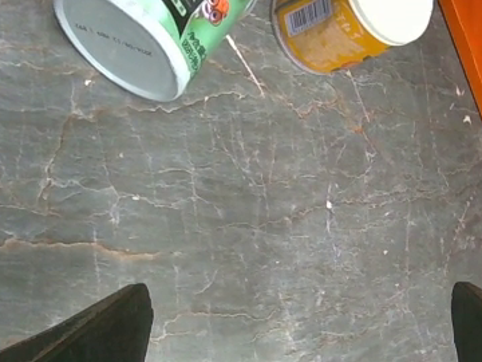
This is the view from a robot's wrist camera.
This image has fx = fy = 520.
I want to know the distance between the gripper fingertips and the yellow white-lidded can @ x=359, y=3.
18.3 centimetres

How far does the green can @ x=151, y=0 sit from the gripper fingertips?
13.3 centimetres

